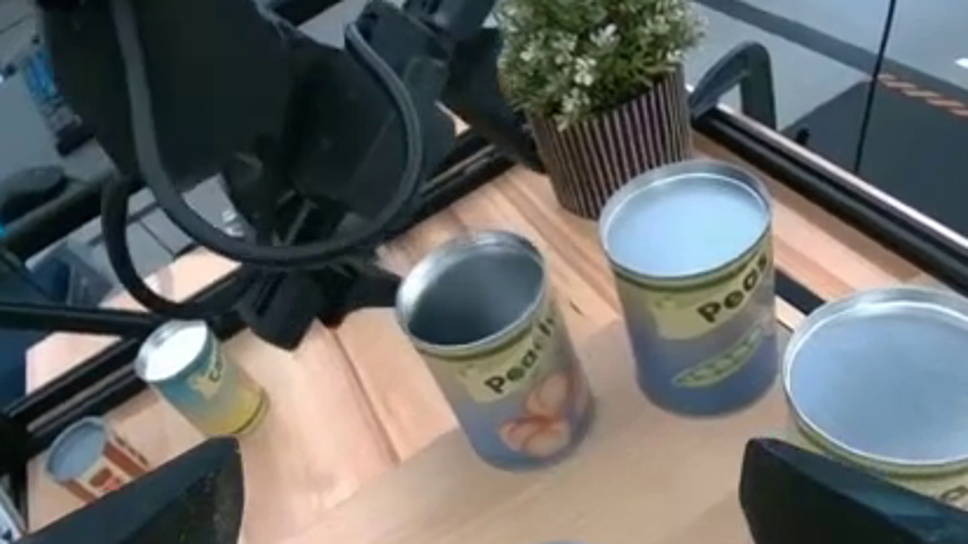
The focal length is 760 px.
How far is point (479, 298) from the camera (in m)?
0.339
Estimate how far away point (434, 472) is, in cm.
39.4
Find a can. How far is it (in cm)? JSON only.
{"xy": [495, 366], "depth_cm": 32.5}
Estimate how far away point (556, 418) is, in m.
0.357
